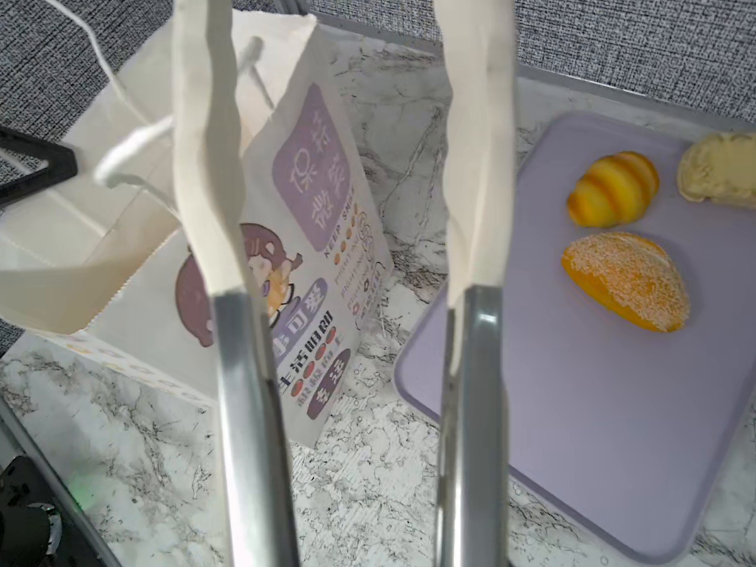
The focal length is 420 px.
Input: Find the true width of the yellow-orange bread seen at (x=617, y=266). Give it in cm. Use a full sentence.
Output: The physical width of the yellow-orange bread seen at (x=617, y=266) comes out to 6.8 cm.
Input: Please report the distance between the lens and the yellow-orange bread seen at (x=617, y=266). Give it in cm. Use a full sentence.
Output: The estimated depth of the yellow-orange bread seen at (x=617, y=266) from the camera is 37.0 cm.
